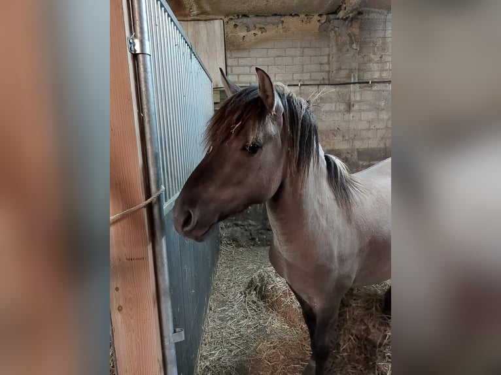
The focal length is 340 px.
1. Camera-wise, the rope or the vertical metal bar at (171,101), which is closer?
The nearer one is the rope.
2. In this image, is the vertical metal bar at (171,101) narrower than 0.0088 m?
no
